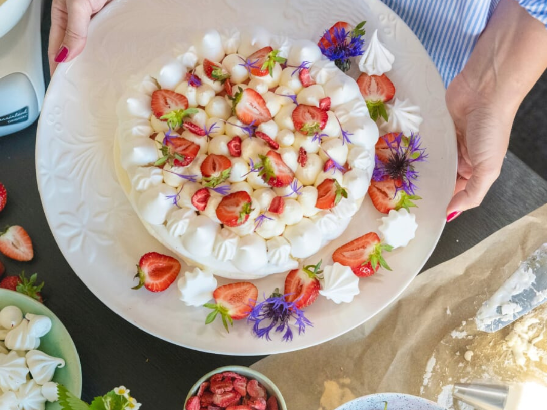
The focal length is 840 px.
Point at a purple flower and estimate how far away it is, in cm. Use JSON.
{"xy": [277, 317], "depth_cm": 70.9}
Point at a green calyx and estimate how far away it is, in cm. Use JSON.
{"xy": [178, 117], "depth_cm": 71.0}
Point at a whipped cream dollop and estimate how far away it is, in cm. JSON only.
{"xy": [376, 57], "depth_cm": 74.2}
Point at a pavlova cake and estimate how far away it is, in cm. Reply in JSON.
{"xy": [245, 152], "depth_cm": 70.9}
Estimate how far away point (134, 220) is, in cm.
72.7
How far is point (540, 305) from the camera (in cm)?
81.4
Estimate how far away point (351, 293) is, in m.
0.710
